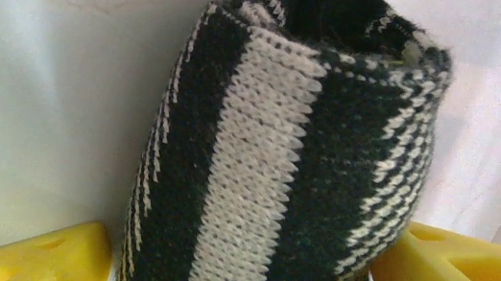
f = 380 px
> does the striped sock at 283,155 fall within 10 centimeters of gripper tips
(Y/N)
Y
